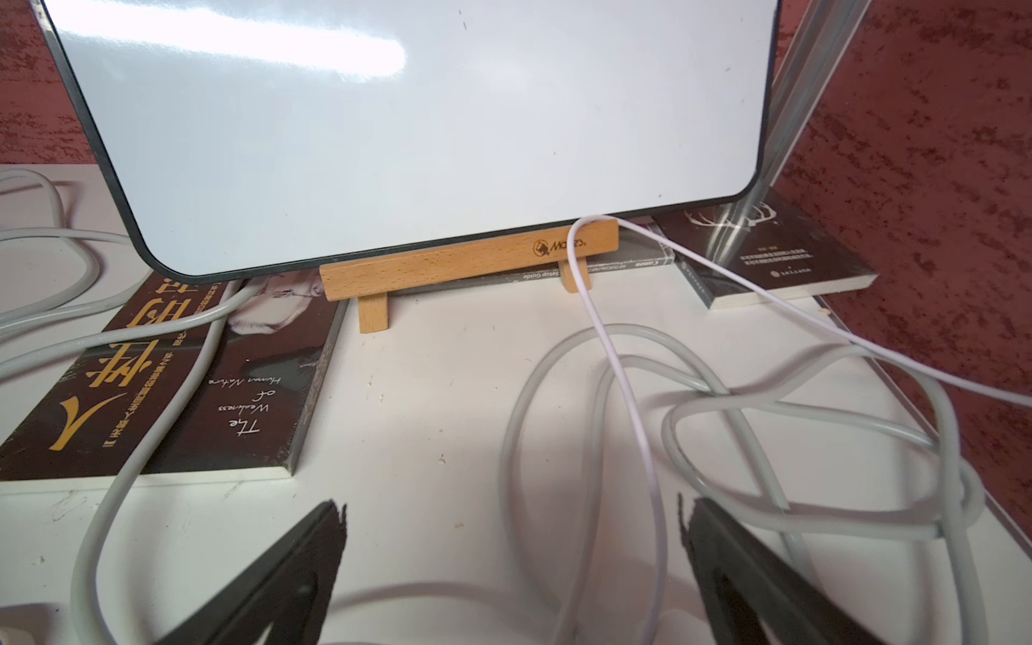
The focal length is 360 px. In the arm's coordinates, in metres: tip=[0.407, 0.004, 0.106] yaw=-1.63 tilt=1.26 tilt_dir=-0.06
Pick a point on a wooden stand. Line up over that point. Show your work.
Wooden stand: at (463, 262)
Going straight down, the gripper lands at: (511, 596)
Gap right in the image ≈ -0.031 m
Gap up in the image ≈ 0.154 m
Image right, in the arm's axes = (cos(yaw), sin(yaw)) = (cos(-1.63), sin(-1.63)) = (-0.059, -0.998)
Image up, in the arm's axes = (-sin(yaw), cos(yaw)) = (0.998, -0.059)
Move = gap right · image right + gap up · image up = -0.031 · (-0.059, -0.998) + 0.154 · (0.998, -0.059) = (0.156, 0.022) m
New position = tip + move = (0.407, 0.004) + (0.156, 0.022) = (0.563, 0.026) m
Length of the move = √(0.156² + 0.022²) = 0.158 m
Lined up before the move (within 0.02 m)? 0.158 ≥ 0.02, so no
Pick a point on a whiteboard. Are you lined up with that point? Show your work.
Whiteboard: at (418, 123)
Going straight down, the gripper lands at: (511, 596)
Gap right in the image ≈ -0.055 m
Gap up in the image ≈ 0.194 m
Image right, in the arm's axes = (cos(yaw), sin(yaw)) = (cos(-1.63), sin(-1.63)) = (-0.059, -0.998)
Image up, in the arm's axes = (-sin(yaw), cos(yaw)) = (0.998, -0.059)
Move = gap right · image right + gap up · image up = -0.055 · (-0.059, -0.998) + 0.194 · (0.998, -0.059) = (0.197, 0.043) m
New position = tip + move = (0.407, 0.004) + (0.197, 0.043) = (0.604, 0.047) m
Length of the move = √(0.197² + 0.043²) = 0.202 m
Lined up (within 0.02 m)? 0.202 ≥ 0.02, so no
